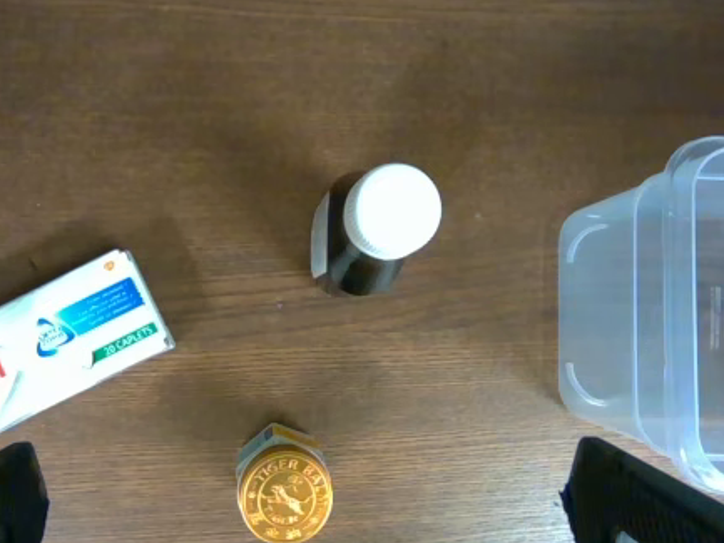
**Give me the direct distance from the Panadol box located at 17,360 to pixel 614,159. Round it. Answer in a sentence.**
The distance of the Panadol box located at 17,360 from pixel 614,159 is about 33 cm.

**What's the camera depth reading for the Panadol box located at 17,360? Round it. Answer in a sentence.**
From where the picture was taken, the Panadol box located at 17,360 is about 22 cm away.

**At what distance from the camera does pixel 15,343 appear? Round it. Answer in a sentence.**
Along the camera's viewing axis, pixel 15,343 is 22 cm out.

